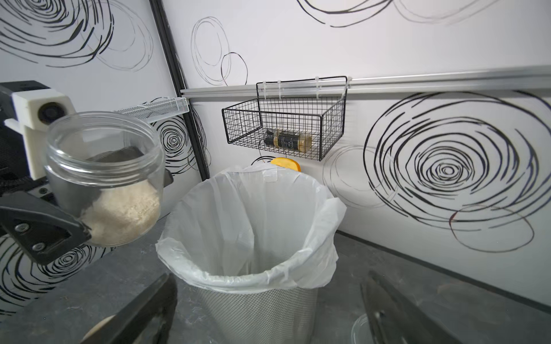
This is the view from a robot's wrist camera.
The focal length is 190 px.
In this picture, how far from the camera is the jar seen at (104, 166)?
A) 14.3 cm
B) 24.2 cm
A)
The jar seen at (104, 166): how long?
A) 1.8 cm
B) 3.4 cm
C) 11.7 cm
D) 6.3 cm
C)
